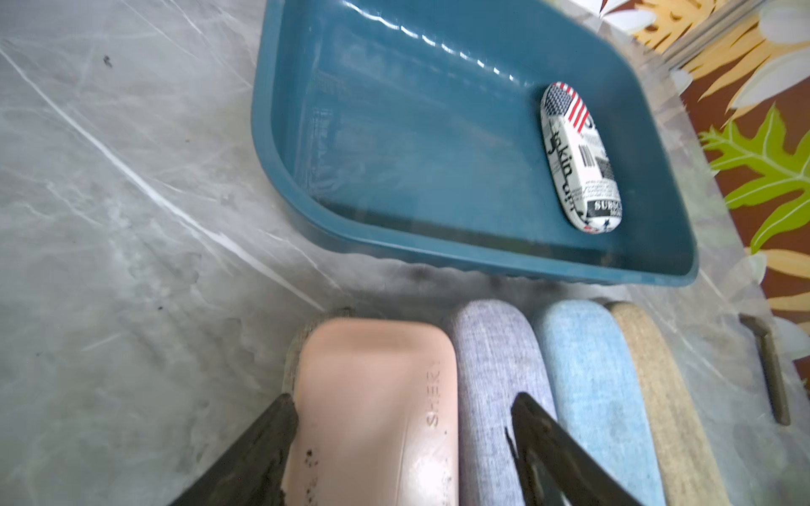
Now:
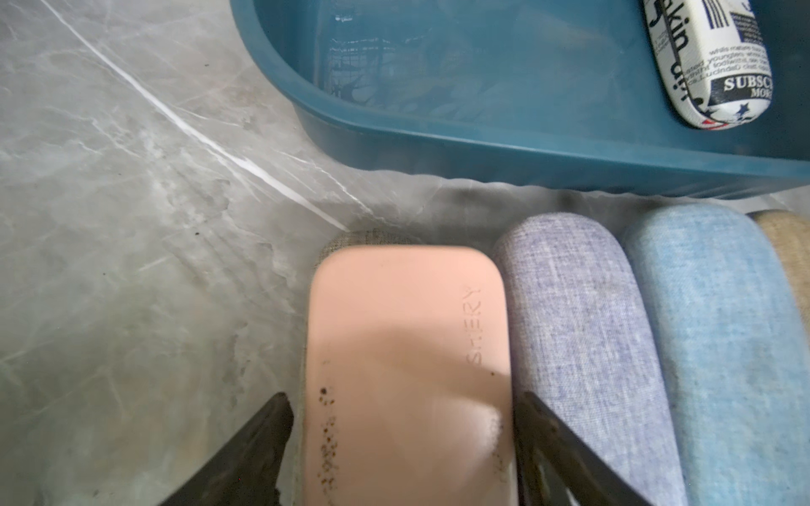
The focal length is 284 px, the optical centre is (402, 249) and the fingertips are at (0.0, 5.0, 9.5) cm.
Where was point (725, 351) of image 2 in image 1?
[597, 411]
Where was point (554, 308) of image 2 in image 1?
[488, 379]
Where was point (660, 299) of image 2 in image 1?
[556, 371]
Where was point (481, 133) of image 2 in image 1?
[442, 247]
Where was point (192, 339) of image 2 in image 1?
[142, 425]
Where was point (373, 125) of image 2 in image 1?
[361, 238]
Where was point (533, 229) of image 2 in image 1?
[473, 312]
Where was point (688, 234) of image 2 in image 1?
[572, 322]
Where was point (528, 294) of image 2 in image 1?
[470, 367]
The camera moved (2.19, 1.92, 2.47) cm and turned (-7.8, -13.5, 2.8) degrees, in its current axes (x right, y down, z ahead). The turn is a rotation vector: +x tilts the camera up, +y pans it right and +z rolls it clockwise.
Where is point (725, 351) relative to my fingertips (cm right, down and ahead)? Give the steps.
In image 1: (597, 411)
Lens distortion: small, but non-square pixels can throw off triangulation
Estimated depth ≈ 10.6 cm
Right of the camera ≈ 12.1 cm
Down from the camera ≈ 3.6 cm
From the fingertips = (right, down, depth) - fingertips = (12.1, 3.6, 10.6) - (0.0, 5.0, 9.5) = (12.1, -1.4, 1.1) cm
If I closed now, would that point be between the fingertips? no
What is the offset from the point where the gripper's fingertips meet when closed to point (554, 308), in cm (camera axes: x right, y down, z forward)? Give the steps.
In image 1: (488, 379)
Lens distortion: small, but non-square pixels can throw off triangulation
Estimated depth ≈ 10.3 cm
Right of the camera = (x - centre x) × depth / focal length = (554 - 402) × 10.3 / 284 = 5.5 cm
Down from the camera = (y - centre y) × depth / focal length = (308 - 249) × 10.3 / 284 = 2.1 cm
From the fingertips = (right, down, depth) - fingertips = (5.5, 2.1, 10.3) - (0.0, 5.0, 9.5) = (5.5, -2.9, 0.8) cm
If I closed now, would that point be between the fingertips? no
